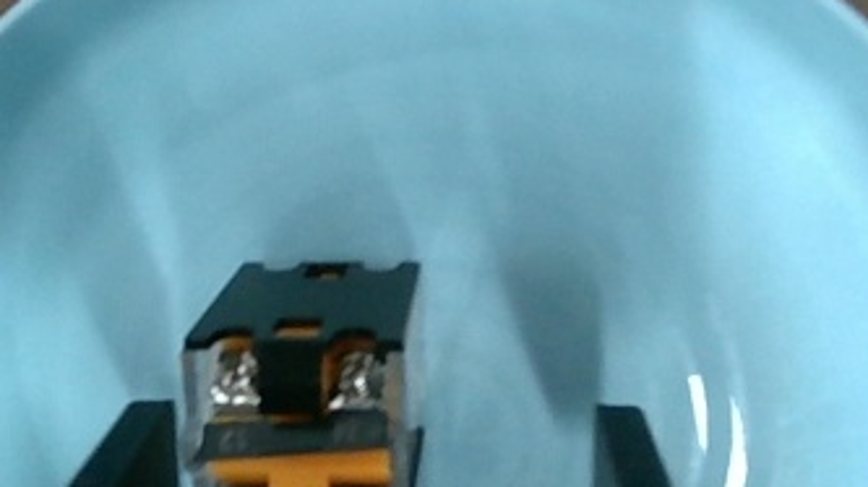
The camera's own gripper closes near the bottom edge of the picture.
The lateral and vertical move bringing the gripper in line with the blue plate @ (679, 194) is 0.047m to the right and 0.048m up.
